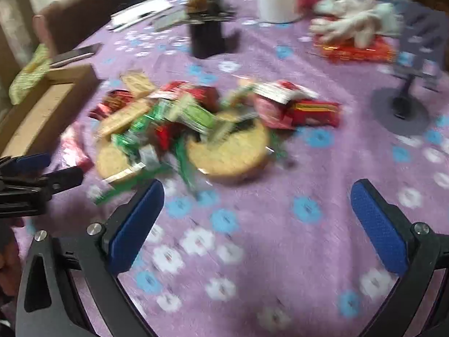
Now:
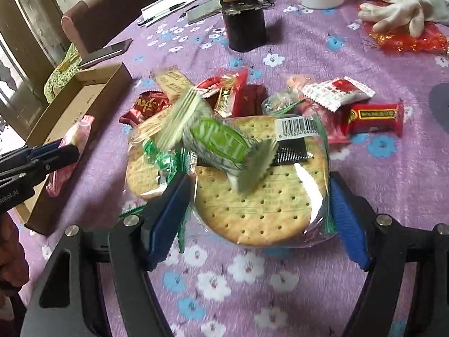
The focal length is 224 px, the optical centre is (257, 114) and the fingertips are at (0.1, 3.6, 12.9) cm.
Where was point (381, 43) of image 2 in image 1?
[328, 53]
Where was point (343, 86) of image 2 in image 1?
[288, 85]
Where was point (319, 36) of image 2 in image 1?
[270, 46]
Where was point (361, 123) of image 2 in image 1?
[301, 117]
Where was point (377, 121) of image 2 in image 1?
[315, 116]
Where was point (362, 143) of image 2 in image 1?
[300, 135]
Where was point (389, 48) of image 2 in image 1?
[334, 57]
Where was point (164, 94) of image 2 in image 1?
[129, 92]
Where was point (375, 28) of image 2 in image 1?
[323, 40]
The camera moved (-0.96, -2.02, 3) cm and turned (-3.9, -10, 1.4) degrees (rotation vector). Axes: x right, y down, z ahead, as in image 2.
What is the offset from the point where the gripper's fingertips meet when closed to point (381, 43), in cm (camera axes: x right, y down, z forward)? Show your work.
Match in image 1: (328, 53)
Lens distortion: too large to triangulate
Depth by eye ≈ 23.2 cm
Right of the camera ≈ 15.0 cm
Down from the camera ≈ -8.6 cm
From the fingertips = (right, down, depth) - fingertips = (15.0, -8.6, 23.2) - (0.1, 3.6, 12.9) = (14.9, -12.2, 10.3) cm
If I closed now, would that point be between the fingertips? no
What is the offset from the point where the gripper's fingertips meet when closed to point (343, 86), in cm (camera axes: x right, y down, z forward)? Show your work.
Match in image 1: (288, 85)
Lens distortion: too large to triangulate
Depth by eye ≈ 19.1 cm
Right of the camera ≈ 7.8 cm
Down from the camera ≈ -2.5 cm
From the fingertips = (right, down, depth) - fingertips = (7.8, -2.5, 19.1) - (0.1, 3.6, 12.9) = (7.7, -6.1, 6.2) cm
If I closed now, would that point be between the fingertips? no
